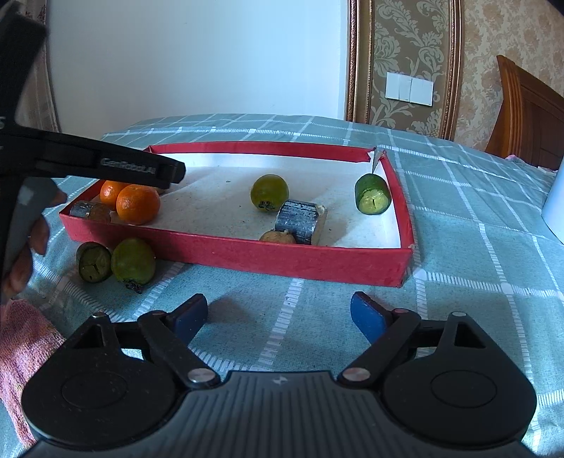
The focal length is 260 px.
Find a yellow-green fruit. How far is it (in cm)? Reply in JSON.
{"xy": [269, 191], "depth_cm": 22.8}
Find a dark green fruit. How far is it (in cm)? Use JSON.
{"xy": [373, 196], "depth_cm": 22.3}
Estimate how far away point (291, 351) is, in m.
0.14
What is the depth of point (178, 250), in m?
0.18
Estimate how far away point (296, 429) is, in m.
0.04
